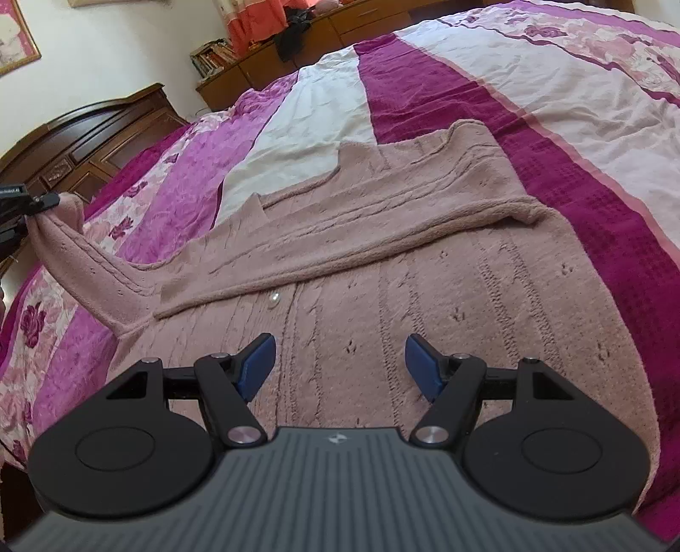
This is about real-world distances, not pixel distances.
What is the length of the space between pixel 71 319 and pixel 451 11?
2.652 meters

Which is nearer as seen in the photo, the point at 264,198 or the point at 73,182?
the point at 264,198

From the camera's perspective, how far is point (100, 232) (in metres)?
0.743

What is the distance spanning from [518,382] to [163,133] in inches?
77.09

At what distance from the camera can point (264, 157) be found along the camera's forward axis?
0.537 meters

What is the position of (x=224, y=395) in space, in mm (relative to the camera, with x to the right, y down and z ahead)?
(-28, 32, 70)

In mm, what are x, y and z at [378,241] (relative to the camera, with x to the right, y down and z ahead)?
(30, -18, 244)

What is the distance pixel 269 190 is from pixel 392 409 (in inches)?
15.21

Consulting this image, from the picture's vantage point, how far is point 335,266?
0.255 metres

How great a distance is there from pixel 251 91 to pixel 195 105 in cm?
121.5

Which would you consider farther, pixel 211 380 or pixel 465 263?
pixel 465 263

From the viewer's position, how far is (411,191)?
0.295 m

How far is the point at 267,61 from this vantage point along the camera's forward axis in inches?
78.40

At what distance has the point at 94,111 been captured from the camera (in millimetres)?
1146

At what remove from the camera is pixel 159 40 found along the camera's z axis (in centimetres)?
176.1

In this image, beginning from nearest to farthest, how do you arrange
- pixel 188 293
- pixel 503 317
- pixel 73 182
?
1. pixel 503 317
2. pixel 188 293
3. pixel 73 182

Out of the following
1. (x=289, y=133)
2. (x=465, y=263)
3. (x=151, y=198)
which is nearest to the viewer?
(x=465, y=263)

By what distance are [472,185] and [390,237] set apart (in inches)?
3.64

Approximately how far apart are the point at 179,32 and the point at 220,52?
0.531 metres

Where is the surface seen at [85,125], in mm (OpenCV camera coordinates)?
(-1282, -706, 1098)

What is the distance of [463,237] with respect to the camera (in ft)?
0.691

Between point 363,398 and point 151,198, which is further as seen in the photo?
point 151,198

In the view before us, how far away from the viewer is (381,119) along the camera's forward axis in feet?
1.504
